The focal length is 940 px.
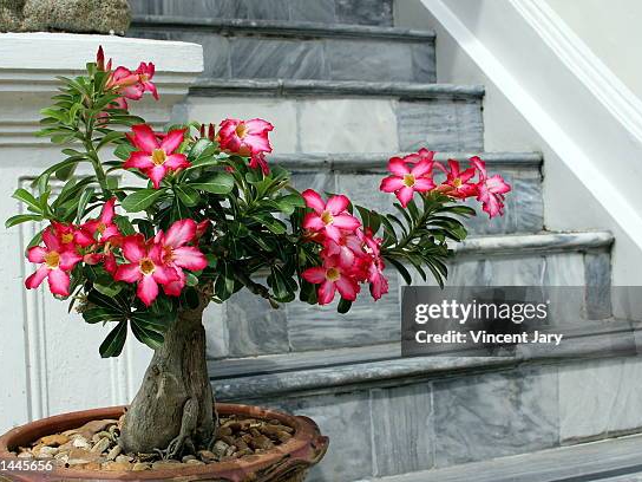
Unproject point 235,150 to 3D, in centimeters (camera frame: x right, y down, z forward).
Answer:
(-9, -10, 101)

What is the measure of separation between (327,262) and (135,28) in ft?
5.21

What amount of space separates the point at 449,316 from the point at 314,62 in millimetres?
1001

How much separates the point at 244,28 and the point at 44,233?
1.63 m

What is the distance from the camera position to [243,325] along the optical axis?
1.78 m

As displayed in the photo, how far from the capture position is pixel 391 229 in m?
1.12

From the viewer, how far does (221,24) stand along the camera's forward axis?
8.02ft

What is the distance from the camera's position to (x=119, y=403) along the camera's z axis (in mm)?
1404

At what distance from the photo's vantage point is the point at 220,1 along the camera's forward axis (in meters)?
2.76

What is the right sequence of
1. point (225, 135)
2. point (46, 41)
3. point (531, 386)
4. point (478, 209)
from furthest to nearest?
point (478, 209) → point (531, 386) → point (46, 41) → point (225, 135)

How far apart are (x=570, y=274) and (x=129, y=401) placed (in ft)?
3.38

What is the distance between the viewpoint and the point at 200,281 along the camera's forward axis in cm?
102

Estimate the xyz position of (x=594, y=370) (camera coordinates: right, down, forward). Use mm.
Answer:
(514, 243, 1758)

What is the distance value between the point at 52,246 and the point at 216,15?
195 cm

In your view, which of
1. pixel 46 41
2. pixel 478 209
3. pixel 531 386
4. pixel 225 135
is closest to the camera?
pixel 225 135

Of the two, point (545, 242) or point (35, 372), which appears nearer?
point (35, 372)

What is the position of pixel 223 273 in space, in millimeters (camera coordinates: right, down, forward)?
(-103, 34, 993)

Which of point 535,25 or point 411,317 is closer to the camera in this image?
point 411,317

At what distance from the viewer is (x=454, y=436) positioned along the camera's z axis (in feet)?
5.45

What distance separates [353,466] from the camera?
1.59 meters

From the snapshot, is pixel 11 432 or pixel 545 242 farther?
pixel 545 242

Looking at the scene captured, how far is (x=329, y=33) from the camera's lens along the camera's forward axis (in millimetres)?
2574

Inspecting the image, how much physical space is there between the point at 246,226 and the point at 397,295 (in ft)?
3.11
